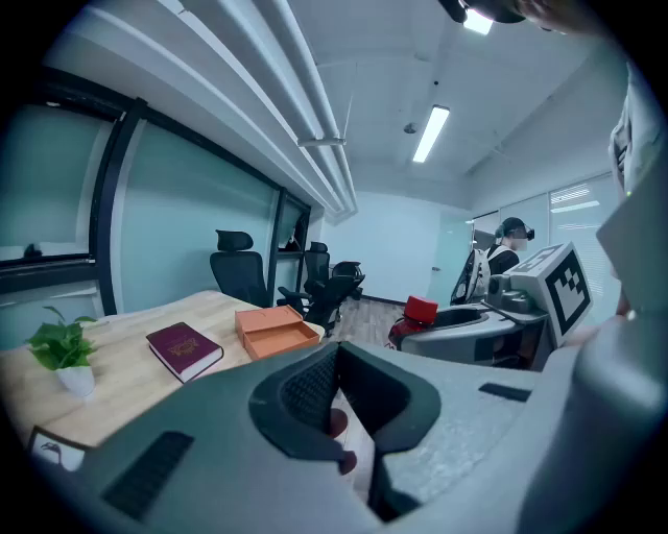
front-most of point 237,222, point 257,240: point 237,222
point 370,185 to point 242,363 depth separation: 3.10m
point 447,232 distance from point 237,222: 4.07m
point 405,127 depth from viewpoint: 1.74m
